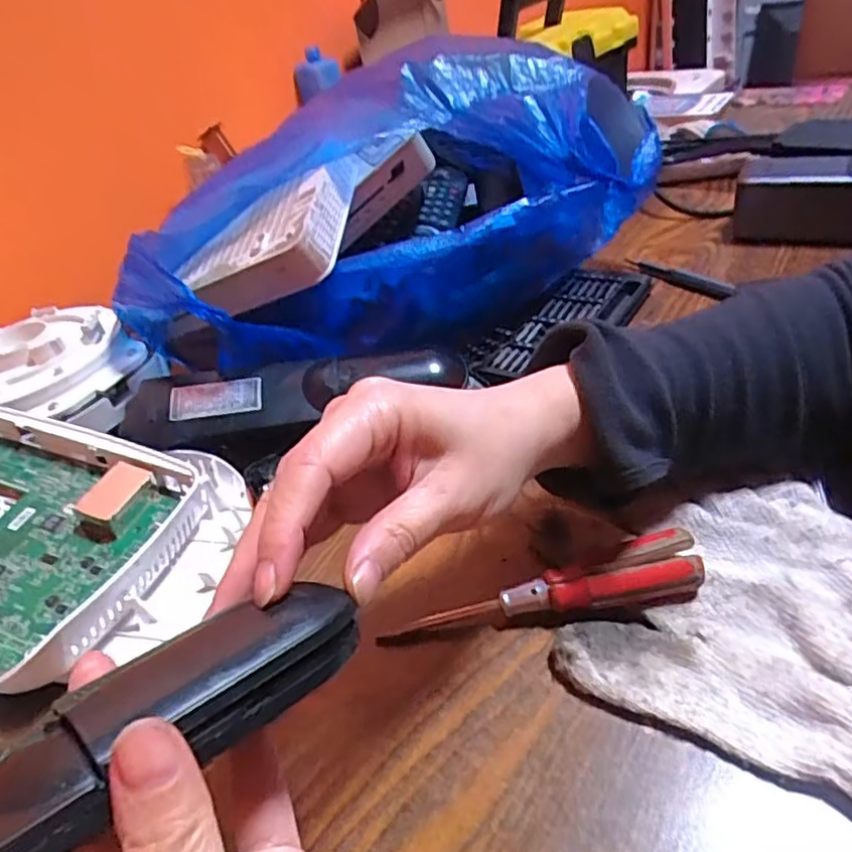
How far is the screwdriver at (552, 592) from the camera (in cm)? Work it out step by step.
Edge pixels: (378, 636), (701, 583)
Actual size parallel to the image plane: about 14.3 cm
Size in pixels = sqrt((701 - 378)^2 + (636 - 583)^2) = 327 px
Focal length: about 660 px
Depth = focal length * actual size / size in pixels = 660 * 14.3 / 327 = 28.9 cm
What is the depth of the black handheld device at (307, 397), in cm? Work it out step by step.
Edge pixels: (121, 420), (468, 379)
Actual size parallel to the image plane: about 21.2 cm
Size in pixels = sqrt((468 - 121)^2 + (420 - 379)^2) = 349 px
Depth = focal length * actual size / size in pixels = 660 * 21.2 / 349 = 40.1 cm
